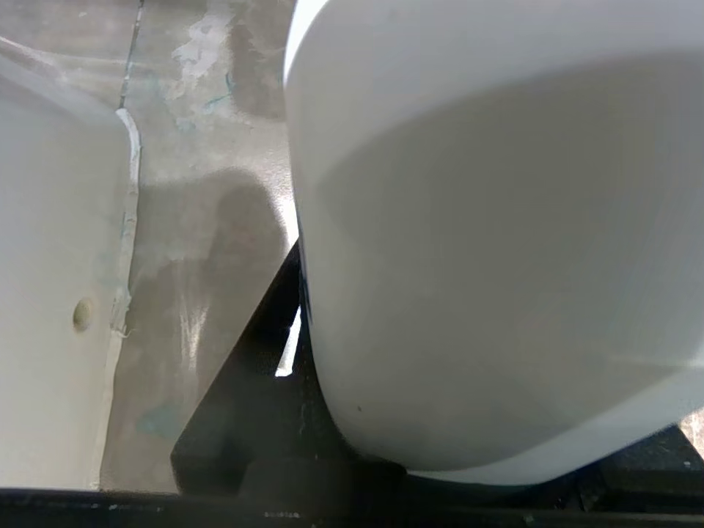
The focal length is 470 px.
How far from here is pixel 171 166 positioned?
0.310 meters

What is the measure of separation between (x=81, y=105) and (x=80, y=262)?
90 mm

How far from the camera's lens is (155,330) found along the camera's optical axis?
0.291 m

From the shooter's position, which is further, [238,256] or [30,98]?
[238,256]

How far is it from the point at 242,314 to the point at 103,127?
0.137m

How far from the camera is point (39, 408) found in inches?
8.97

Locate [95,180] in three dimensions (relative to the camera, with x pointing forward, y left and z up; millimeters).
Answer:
(269, 144, 47)

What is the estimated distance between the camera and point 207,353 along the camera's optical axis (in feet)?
0.947

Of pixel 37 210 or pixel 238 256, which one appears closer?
pixel 37 210

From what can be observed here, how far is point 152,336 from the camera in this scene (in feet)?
0.953

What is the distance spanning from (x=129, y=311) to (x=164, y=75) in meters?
0.159

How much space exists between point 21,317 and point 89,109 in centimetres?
12.9

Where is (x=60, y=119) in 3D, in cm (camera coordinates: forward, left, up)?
(24.2, 14.7, 7.3)

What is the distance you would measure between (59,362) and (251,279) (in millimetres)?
109

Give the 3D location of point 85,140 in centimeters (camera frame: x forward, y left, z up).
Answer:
(26.1, 14.5, 6.7)

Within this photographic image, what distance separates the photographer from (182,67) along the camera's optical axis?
1.058 ft

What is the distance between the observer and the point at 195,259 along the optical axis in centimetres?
30.0

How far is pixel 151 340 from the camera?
11.42 inches

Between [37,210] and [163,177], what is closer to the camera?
[37,210]

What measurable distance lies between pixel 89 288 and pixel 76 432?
3.02 inches

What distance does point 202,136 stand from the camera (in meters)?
0.315
